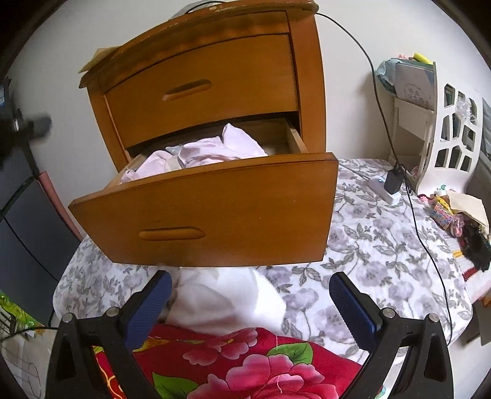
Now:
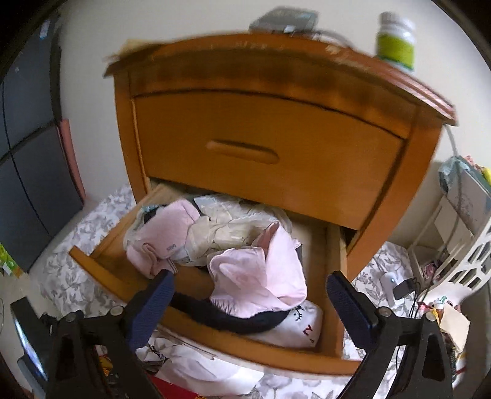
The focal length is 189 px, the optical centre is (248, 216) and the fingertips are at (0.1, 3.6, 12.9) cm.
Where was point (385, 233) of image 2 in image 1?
[318, 103]
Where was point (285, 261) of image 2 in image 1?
[241, 140]
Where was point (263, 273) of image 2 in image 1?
[226, 152]
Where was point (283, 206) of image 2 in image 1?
[231, 115]
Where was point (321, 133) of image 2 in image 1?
[231, 55]
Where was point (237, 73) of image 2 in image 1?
[168, 47]
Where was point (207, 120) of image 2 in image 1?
[158, 82]
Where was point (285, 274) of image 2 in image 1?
[245, 148]
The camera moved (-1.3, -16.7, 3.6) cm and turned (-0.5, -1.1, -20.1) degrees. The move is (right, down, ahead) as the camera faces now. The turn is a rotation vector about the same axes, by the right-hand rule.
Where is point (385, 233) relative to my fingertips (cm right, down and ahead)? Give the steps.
In image 1: (318, 103)
Lens distortion: too large to triangulate
Depth by eye: about 22.2 cm
Right of the camera: about 19.9 cm
Down from the camera: about 2.4 cm
From the fingertips = (right, down, depth) - fingertips = (19.9, 2.4, 22.2) - (0.1, 3.6, 12.9) = (19.8, -1.2, 9.3) cm
Between the fingers? no
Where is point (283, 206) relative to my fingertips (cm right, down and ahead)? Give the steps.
In image 1: (231, 115)
Lens distortion: too large to triangulate
Depth by eye: about 26.4 cm
Right of the camera = (x - centre x) * depth / focal length = (283 - 248) * 26.4 / 189 = 4.9 cm
Down from the camera = (y - centre y) * depth / focal length = (206 - 216) * 26.4 / 189 = -1.4 cm
From the fingertips = (right, down, depth) - fingertips = (4.9, -1.4, 26.4) - (0.1, 3.6, 12.9) = (4.8, -5.0, 13.5) cm
Between the fingers? no
